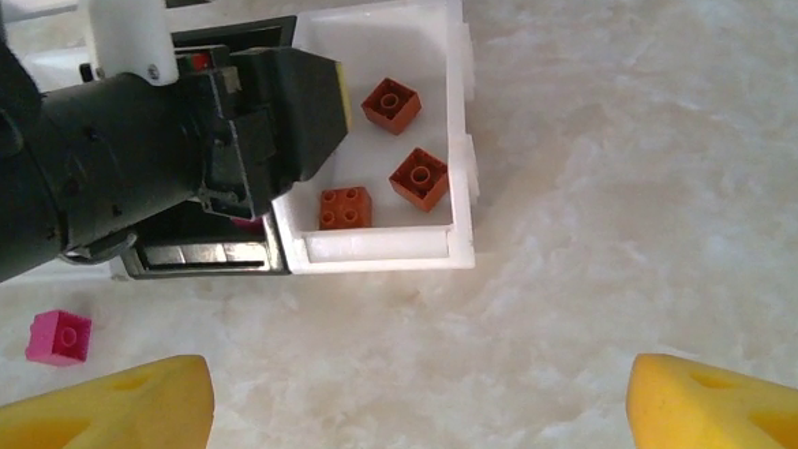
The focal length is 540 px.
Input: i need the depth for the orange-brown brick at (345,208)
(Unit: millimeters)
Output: 369
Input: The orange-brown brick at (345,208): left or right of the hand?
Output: left
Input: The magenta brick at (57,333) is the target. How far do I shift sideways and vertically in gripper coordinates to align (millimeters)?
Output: left: 248, down: 183
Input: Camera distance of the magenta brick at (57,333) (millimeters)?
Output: 366
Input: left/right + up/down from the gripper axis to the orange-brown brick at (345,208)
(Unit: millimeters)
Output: left: 49, down: 106
